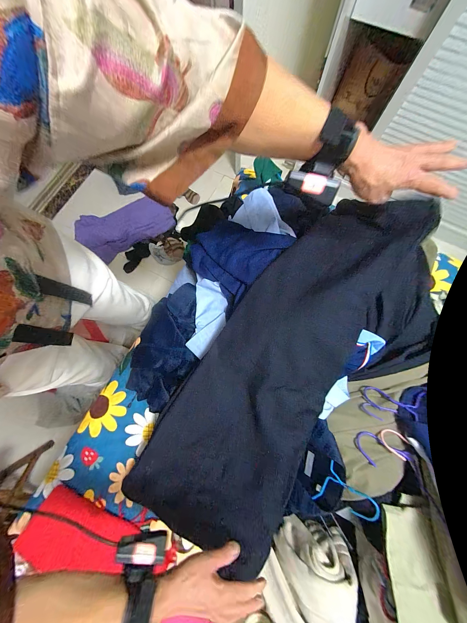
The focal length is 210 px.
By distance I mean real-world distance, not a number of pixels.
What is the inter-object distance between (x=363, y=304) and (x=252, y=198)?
0.37 meters

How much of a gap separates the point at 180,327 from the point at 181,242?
0.81 meters

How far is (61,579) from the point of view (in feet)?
0.85

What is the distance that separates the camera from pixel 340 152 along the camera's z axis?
259 mm

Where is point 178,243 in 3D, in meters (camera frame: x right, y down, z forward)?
(-0.319, -0.397, 1.236)

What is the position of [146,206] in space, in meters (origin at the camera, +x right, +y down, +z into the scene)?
(-0.538, -0.651, 1.320)

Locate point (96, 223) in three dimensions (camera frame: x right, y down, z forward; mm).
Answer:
(-846, -544, 1313)

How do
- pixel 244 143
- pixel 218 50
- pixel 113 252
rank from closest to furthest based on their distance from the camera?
pixel 218 50, pixel 244 143, pixel 113 252

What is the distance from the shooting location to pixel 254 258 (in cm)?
51.3

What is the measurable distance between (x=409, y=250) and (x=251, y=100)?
1.366 ft

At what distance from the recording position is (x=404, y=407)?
1.473ft

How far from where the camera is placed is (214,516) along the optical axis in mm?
478

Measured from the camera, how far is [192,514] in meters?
0.50

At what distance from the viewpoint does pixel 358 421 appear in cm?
45.4

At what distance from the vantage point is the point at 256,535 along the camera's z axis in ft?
1.50

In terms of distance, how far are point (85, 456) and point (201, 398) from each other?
1.193 ft

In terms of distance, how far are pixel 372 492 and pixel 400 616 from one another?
15.3 centimetres

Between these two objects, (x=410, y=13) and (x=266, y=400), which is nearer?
(x=266, y=400)

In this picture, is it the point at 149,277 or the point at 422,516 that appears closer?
the point at 422,516

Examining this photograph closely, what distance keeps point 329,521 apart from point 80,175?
6.721 ft

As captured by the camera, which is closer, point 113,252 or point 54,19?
point 54,19

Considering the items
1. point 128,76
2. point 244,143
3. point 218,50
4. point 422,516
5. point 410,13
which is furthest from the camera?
point 410,13

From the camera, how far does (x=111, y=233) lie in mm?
1294
